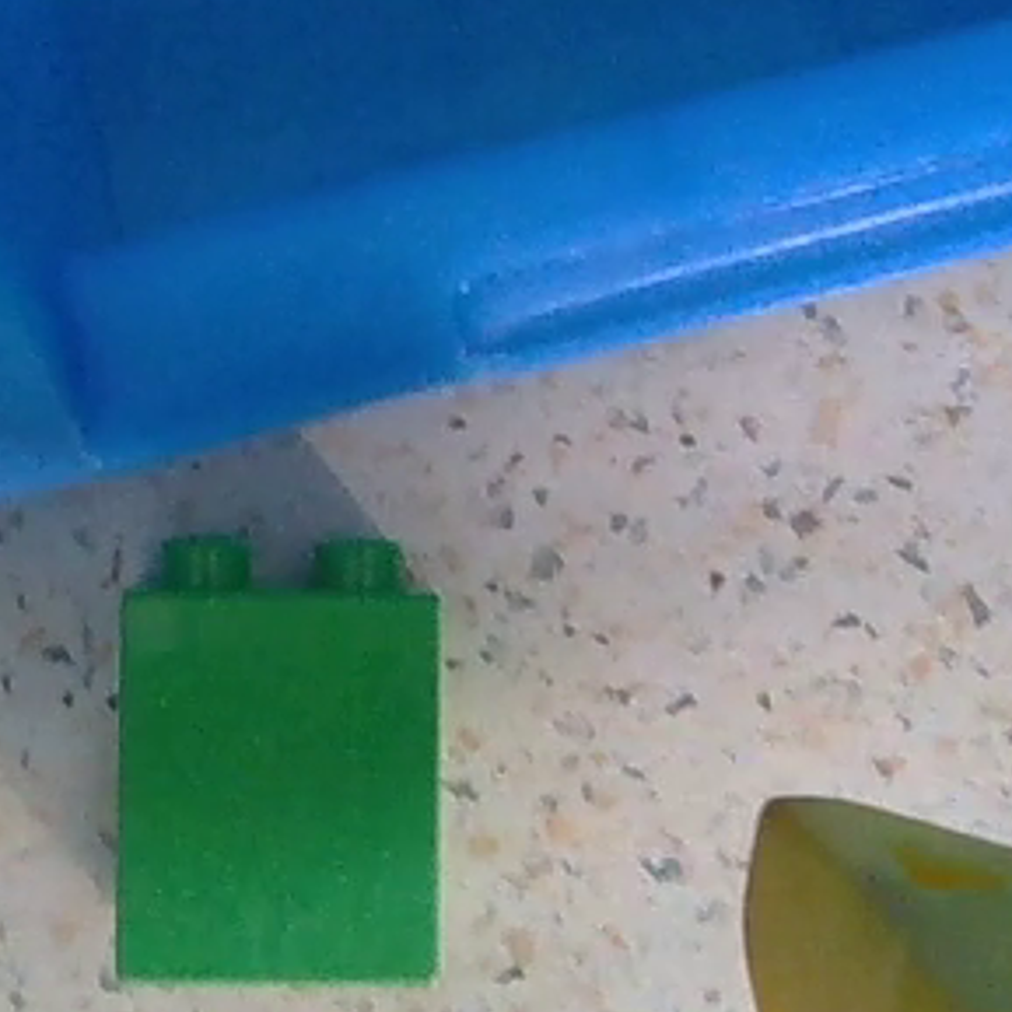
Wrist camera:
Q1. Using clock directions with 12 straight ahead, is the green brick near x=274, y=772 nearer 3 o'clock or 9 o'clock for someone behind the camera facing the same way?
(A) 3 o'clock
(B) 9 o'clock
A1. (B) 9 o'clock

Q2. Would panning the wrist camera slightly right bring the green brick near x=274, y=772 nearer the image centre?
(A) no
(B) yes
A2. (A) no

